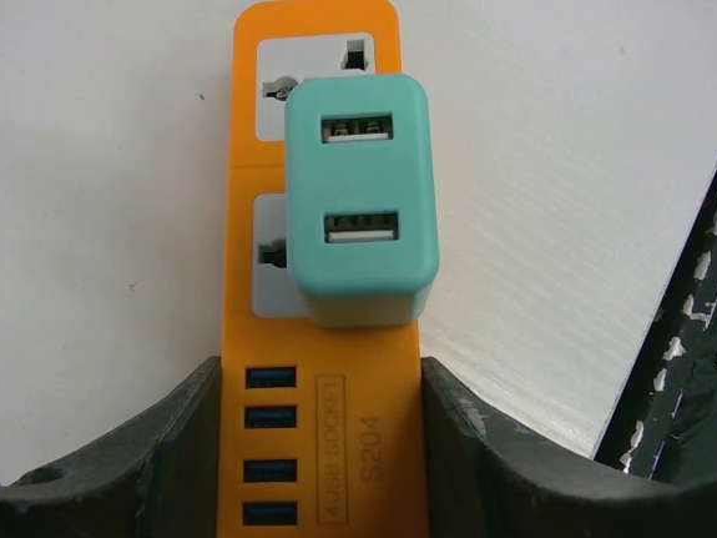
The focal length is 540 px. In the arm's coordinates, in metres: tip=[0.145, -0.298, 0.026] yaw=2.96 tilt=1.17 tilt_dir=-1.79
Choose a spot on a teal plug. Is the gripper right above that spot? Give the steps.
Teal plug: pixel (362, 221)
Spot straight below the gripper: (325, 368)
Offset right in the image ≈ 0.001 m
Offset up in the image ≈ 0.014 m
Image right, in the arm's axes = (cos(yaw), sin(yaw)) = (cos(2.96), sin(2.96)) = (-0.984, 0.181)
Image up, in the arm's axes = (-sin(yaw), cos(yaw)) = (-0.181, -0.984)
Move = offset right × image right + offset up × image up = 0.001 × (-0.984, 0.181) + 0.014 × (-0.181, -0.984) = (-0.004, -0.014) m
New position = tip + move = (0.145, -0.298) + (-0.004, -0.014) = (0.141, -0.312) m
Length of the move = √((-0.004)² + (-0.014)²) = 0.015 m
Lined up (within 0.02 m)? 0.015 < 0.02, so yes
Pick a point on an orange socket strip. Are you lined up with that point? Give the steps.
Orange socket strip: pixel (356, 496)
Spot straight below the gripper: (325, 368)
Offset right in the image ≈ 0.005 m
Offset up in the image ≈ -0.033 m
Image right, in the arm's axes = (cos(yaw), sin(yaw)) = (cos(2.96), sin(2.96)) = (-0.984, 0.181)
Image up, in the arm's axes = (-sin(yaw), cos(yaw)) = (-0.181, -0.984)
Move = offset right × image right + offset up × image up = 0.005 × (-0.984, 0.181) + (-0.033) × (-0.181, -0.984) = (0.001, 0.033) m
New position = tip + move = (0.145, -0.298) + (0.001, 0.033) = (0.146, -0.265) m
Length of the move = √(0.001² + 0.033²) = 0.033 m
Lined up (within 0.02 m)? 0.033 ≥ 0.02, so no
